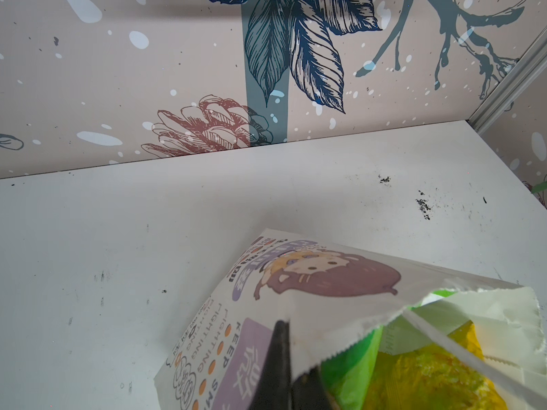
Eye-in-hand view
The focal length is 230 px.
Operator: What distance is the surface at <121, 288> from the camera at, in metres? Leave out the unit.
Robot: 0.364
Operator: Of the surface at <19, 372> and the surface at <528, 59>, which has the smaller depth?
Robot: surface at <19, 372>
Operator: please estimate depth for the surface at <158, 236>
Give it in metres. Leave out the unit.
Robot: 0.408
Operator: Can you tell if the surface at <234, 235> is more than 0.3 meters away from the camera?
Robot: Yep.
